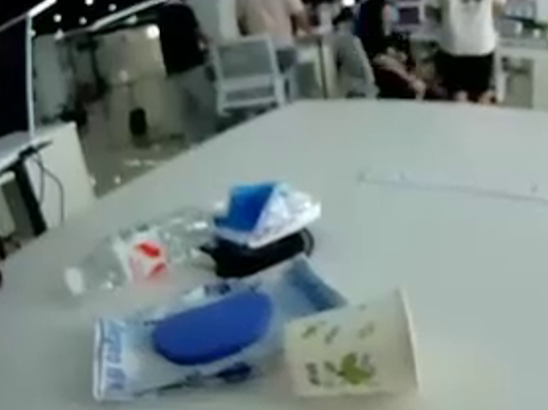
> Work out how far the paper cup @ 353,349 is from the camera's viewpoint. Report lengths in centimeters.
Roughly 24.7 centimeters.
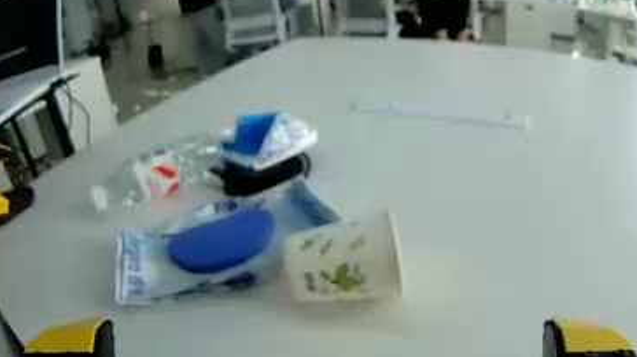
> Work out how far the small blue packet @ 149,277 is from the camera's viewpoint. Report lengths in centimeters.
Roughly 30.1 centimeters.
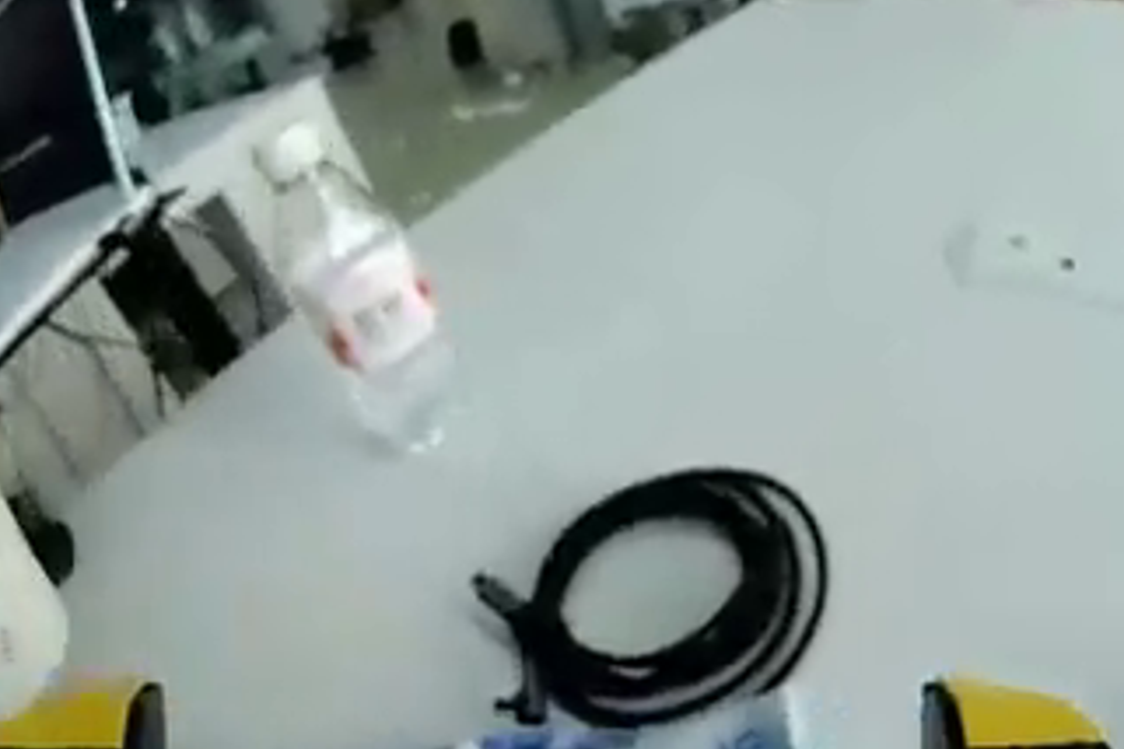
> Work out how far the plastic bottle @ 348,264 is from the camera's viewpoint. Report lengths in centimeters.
Roughly 31.1 centimeters.
